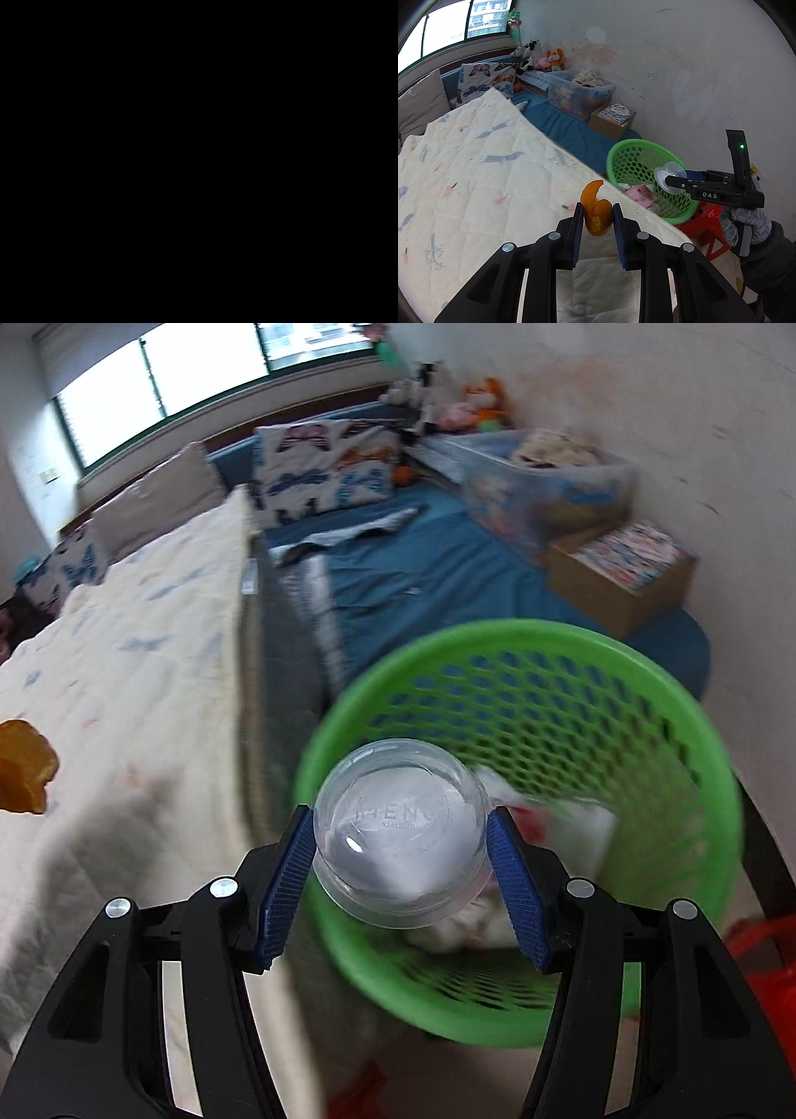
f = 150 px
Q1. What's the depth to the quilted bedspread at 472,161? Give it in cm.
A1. 22

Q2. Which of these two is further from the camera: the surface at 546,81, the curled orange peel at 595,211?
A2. surface at 546,81

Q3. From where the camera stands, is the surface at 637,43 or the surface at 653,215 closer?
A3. surface at 653,215

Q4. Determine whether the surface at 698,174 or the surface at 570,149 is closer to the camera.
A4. surface at 698,174

